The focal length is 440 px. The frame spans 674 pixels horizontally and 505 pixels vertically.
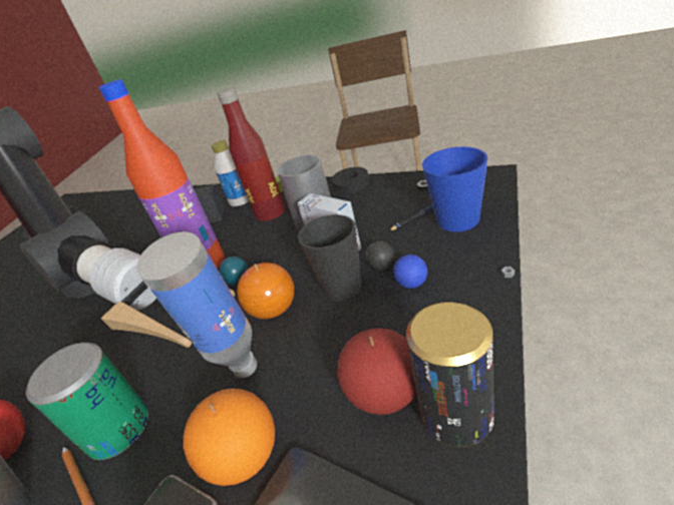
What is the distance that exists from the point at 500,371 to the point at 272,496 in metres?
0.251

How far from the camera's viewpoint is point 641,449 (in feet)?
4.060

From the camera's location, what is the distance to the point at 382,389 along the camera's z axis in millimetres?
391

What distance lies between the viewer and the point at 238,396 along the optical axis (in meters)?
0.401

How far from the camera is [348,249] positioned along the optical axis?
530 millimetres

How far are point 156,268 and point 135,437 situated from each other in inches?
8.64

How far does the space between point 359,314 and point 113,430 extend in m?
0.300

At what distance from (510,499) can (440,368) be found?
0.129 m

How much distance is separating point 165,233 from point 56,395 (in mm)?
298

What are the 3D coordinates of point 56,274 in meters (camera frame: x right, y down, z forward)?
(-0.364, 0.028, 0.556)

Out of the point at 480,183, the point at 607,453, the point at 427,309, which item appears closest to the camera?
the point at 427,309

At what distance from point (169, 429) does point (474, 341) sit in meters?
0.348

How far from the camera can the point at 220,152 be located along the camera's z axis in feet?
2.678

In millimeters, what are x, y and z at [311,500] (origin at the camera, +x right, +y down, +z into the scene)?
(-22, 214, 375)

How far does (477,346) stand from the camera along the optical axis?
32.6 centimetres

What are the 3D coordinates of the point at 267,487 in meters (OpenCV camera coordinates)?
(-0.063, 0.213, 0.392)

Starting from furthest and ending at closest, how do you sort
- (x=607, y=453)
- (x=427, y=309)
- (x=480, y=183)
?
(x=607, y=453)
(x=480, y=183)
(x=427, y=309)

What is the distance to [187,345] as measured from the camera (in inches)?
16.82

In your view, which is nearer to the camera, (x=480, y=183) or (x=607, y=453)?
(x=480, y=183)

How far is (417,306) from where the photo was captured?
542 millimetres

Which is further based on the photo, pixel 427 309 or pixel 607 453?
pixel 607 453

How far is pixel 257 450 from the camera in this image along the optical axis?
0.380m
